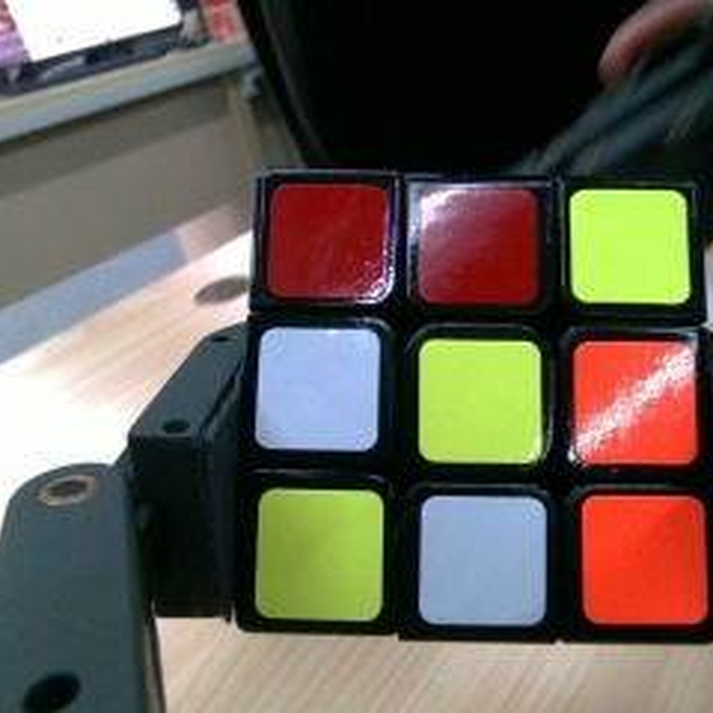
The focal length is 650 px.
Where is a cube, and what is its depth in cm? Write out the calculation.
Location: (482, 405)
Opposite edges: (476, 176), (476, 640)
Size in pixels = 640 - 176 = 464 px
Physical size: about 6.0 cm
Depth = focal length * physical size / size in pixels = 650 * 6.0 / 464 = 8.4 cm
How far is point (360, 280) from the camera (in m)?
0.086
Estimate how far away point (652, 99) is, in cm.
16.4
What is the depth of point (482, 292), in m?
0.085
